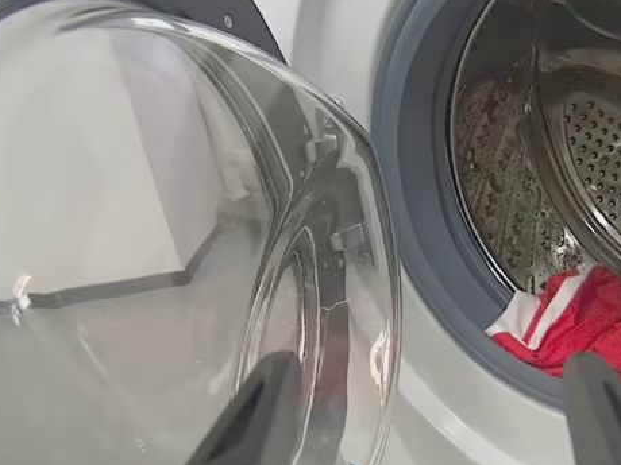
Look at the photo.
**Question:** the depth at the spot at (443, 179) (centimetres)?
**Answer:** 56.3 cm

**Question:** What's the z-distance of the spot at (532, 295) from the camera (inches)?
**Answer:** 21.3 in

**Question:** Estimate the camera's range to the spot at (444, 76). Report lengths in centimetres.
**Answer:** 52.5 cm

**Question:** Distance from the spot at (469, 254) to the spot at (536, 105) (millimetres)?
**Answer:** 339 mm

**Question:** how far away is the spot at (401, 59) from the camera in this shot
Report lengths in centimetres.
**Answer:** 47.9 cm

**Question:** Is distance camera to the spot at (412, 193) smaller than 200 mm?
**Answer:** no

